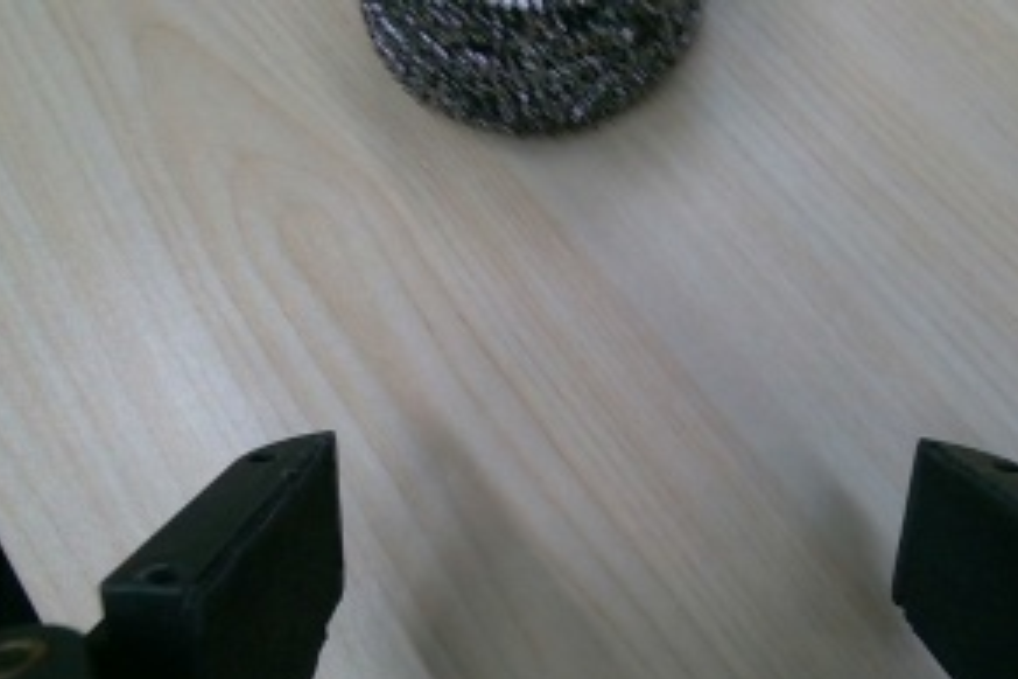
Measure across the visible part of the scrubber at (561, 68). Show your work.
Physical span ≈ 4.9 cm
Edges: (386, 68), (669, 68)
Span in pixels = 669 - 386 = 283 px
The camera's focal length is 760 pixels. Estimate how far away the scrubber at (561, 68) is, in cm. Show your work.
Depth = focal length · physical span / span in pixels = 760 · 4.9 / 283 = 13.2 cm
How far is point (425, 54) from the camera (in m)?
0.13
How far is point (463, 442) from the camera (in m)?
0.12
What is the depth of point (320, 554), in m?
0.09
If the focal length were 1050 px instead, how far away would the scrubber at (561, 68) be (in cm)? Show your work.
Depth = focal length · physical span / span in pixels = 1050 · 4.9 / 283 = 18.2 cm
